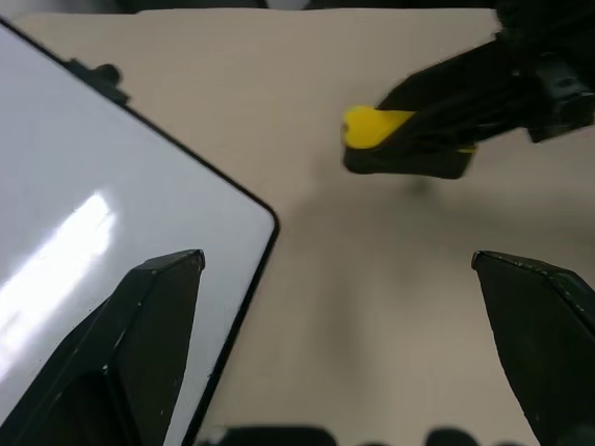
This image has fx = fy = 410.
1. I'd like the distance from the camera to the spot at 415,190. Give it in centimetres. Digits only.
24.3
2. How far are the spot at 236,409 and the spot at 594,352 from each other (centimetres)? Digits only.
13.4
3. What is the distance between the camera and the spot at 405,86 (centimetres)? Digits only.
20.8
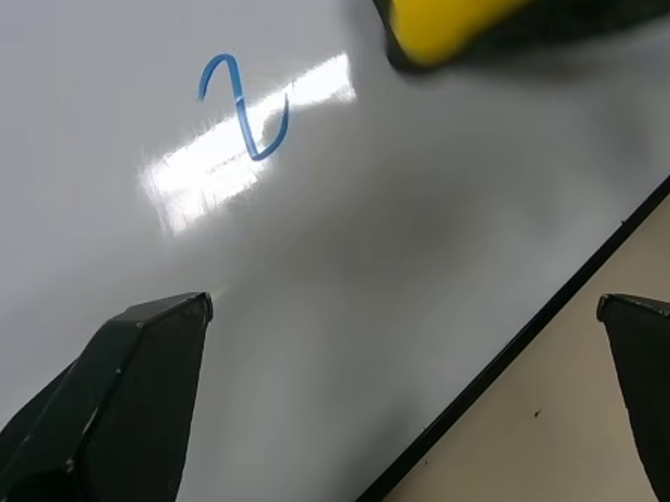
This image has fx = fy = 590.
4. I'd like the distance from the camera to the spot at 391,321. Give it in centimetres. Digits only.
15.5
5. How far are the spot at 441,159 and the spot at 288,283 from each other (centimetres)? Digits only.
5.8
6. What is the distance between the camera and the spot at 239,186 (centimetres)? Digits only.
14.5
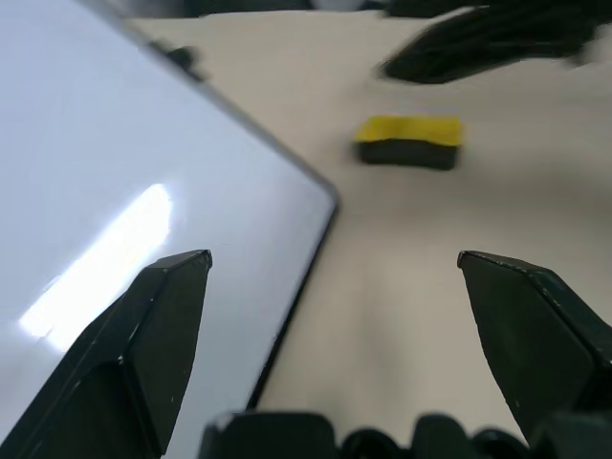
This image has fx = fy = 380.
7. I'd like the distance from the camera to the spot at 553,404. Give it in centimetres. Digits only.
6.6
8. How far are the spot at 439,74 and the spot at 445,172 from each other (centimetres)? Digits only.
8.0
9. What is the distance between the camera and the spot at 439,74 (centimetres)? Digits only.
19.9
